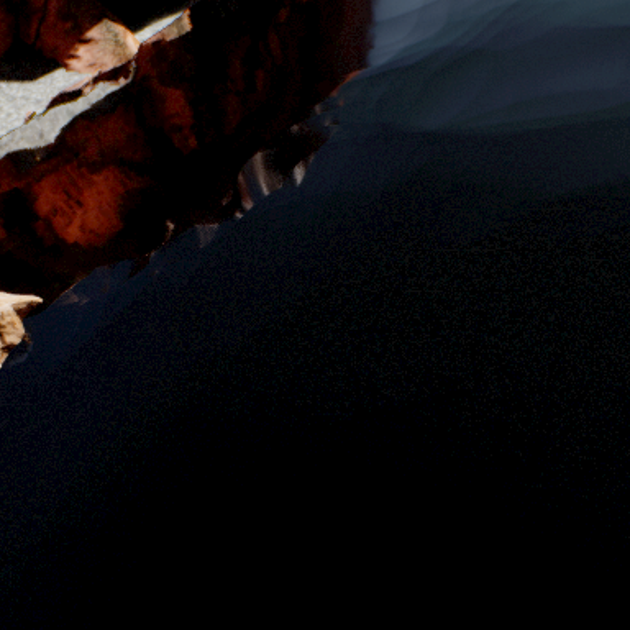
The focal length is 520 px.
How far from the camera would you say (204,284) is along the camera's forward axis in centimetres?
1170

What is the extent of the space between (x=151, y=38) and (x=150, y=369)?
23535 mm

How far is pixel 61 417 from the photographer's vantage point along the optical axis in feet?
32.7

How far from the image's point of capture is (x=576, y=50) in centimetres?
1433

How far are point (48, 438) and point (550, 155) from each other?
38.4 ft

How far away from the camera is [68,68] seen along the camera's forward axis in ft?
84.9

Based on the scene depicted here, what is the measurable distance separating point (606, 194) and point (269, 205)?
6992mm

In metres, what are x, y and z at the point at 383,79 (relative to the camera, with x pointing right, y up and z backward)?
(1.87, 6.98, -16.13)

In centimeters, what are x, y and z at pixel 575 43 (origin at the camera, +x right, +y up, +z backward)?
(645, 691, -1456)

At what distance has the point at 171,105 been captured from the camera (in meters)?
19.8

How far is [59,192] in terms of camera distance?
56.7 ft

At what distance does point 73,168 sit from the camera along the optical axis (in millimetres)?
18408

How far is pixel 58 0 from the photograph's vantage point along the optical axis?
26.7 m

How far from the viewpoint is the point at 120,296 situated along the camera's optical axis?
40.2ft

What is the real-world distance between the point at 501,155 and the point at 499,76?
12.0 ft

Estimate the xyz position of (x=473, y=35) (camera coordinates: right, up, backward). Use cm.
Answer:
(451, 827, -1648)

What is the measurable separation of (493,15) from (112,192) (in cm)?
1291

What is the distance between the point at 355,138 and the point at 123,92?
1360cm
